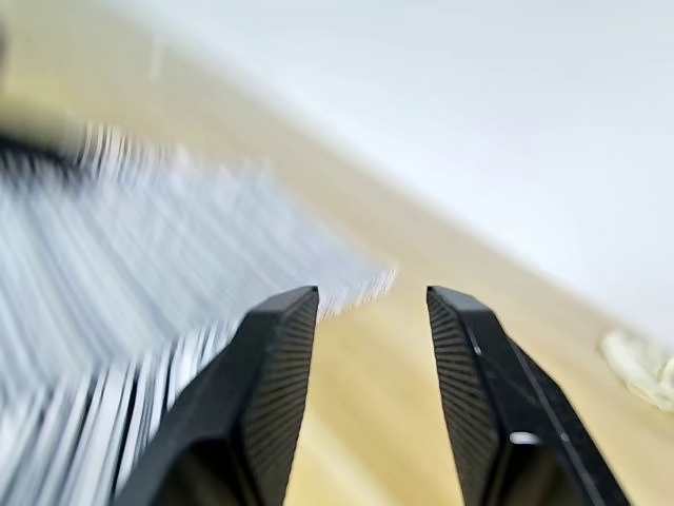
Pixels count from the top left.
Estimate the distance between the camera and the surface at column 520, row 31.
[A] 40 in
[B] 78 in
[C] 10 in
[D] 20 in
D

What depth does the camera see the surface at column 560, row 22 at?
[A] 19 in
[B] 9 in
A

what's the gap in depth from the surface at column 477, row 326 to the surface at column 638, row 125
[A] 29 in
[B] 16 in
B

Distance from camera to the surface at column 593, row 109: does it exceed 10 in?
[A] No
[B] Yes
B

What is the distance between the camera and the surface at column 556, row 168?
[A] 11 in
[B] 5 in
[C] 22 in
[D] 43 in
C

